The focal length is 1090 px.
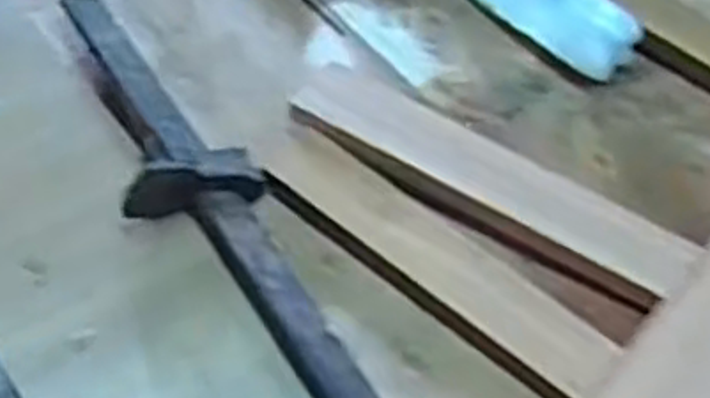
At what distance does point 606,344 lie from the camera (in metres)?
0.717

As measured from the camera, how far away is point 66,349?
67.3cm

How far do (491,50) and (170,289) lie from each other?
359 mm

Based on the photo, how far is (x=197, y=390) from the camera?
0.668 metres

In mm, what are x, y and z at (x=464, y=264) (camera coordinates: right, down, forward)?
(75, 46, 773)

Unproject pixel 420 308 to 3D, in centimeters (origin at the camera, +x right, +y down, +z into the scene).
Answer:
(4.3, 7.4, 74.3)

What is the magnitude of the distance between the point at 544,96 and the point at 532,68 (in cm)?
3.2

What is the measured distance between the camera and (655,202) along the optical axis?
32.87 inches

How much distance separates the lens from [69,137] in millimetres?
779

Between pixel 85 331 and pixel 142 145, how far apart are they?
0.508ft

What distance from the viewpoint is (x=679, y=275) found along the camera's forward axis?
2.455 ft

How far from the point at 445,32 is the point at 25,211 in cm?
39.0

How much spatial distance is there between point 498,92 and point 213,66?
22.8 cm

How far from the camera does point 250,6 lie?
0.912m

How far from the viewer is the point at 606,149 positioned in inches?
33.83

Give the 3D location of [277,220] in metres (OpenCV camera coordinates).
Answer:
(-0.056, 0.015, 0.774)

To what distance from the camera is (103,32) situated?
2.768 feet

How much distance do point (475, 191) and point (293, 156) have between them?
0.445 ft
